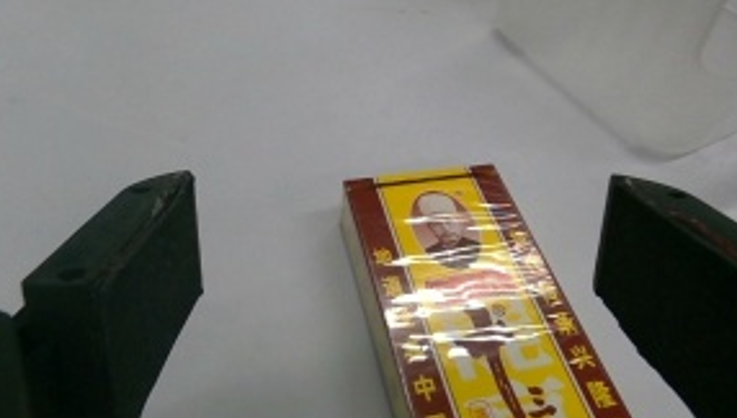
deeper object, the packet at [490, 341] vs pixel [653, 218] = packet at [490, 341]
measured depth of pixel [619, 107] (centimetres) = 25.8
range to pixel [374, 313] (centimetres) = 17.7
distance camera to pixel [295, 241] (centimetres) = 21.1
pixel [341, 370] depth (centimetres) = 18.1
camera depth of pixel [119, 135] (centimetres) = 23.7
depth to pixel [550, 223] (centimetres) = 23.0
